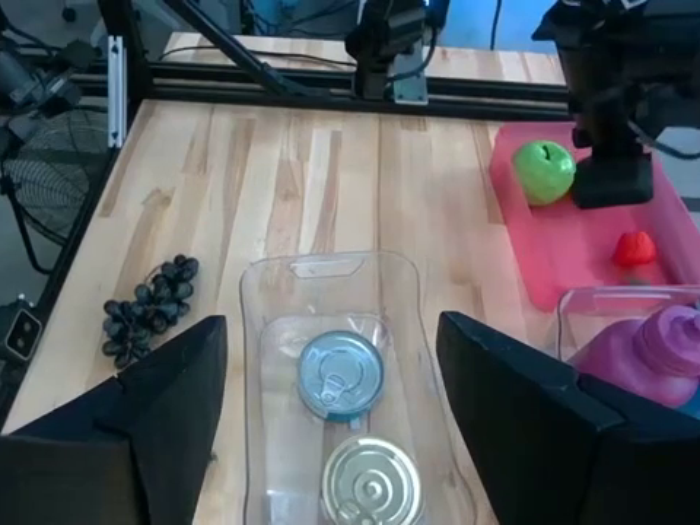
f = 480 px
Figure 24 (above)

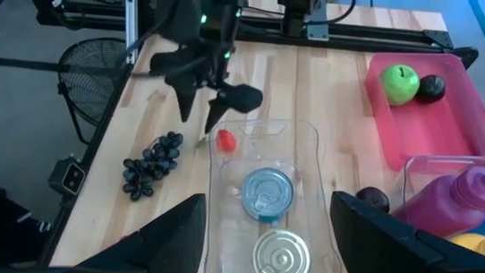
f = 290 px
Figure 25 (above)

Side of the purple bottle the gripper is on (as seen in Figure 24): left
